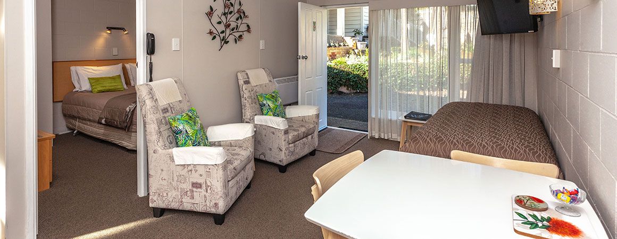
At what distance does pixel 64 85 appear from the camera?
19.7ft

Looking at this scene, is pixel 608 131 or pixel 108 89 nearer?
pixel 608 131

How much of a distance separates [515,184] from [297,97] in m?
4.41

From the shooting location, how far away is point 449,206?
4.62ft

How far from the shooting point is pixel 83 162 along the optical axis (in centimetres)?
453

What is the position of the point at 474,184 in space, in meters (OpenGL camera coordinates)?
(0.69, -0.27, -1.66)

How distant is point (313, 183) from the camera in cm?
376

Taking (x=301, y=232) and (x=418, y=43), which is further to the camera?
(x=418, y=43)

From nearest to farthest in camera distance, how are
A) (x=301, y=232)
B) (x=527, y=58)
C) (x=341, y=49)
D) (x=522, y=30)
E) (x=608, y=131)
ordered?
(x=608, y=131), (x=301, y=232), (x=522, y=30), (x=527, y=58), (x=341, y=49)

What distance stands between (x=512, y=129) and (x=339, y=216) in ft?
7.50

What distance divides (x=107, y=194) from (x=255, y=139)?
152cm

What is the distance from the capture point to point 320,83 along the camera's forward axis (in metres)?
6.08

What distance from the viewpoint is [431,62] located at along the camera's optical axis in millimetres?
5242

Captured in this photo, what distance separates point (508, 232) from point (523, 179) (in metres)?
0.61

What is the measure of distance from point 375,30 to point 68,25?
460 cm

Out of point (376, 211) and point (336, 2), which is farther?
point (336, 2)

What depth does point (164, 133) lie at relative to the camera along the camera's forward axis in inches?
121

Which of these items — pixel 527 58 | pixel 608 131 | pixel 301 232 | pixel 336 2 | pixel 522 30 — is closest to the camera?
pixel 608 131

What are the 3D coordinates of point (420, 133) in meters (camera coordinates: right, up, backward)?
(0.84, -0.10, -2.98)

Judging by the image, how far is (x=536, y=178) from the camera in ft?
5.73

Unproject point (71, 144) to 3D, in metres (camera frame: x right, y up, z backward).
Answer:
(-3.19, -0.33, -5.34)

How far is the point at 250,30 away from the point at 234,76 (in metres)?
0.62

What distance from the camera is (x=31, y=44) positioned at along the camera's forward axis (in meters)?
2.53
